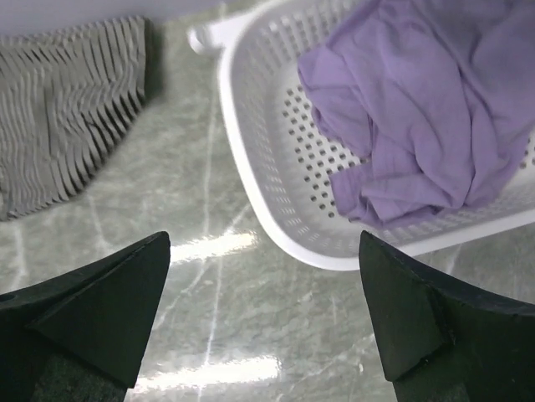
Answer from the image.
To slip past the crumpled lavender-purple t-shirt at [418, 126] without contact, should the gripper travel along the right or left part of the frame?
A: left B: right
A
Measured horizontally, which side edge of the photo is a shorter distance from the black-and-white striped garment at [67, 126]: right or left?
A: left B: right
A
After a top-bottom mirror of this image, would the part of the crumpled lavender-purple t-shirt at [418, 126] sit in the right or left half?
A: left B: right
B
